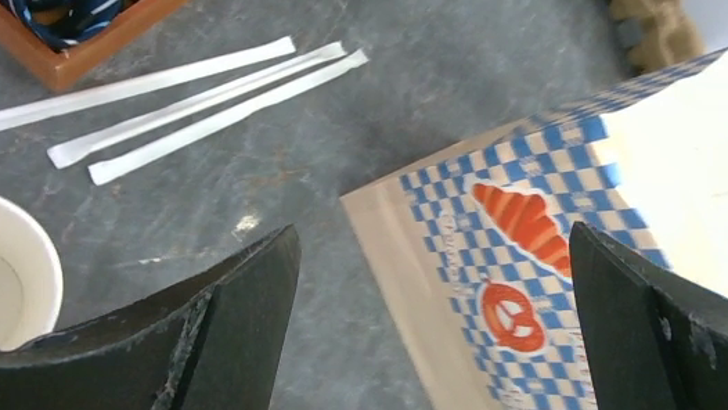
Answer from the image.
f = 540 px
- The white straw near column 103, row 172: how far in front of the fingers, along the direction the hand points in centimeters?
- Moving straight along its axis, the tool tip reaches the level of the white straw near column 103, row 172 after 14.9 cm.
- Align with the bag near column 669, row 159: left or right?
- Aligning the TCP with the bag near column 669, row 159 requires a shift to the right.
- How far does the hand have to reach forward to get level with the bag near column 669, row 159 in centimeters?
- The axial distance from the jaws to the bag near column 669, row 159 is 9.3 cm.
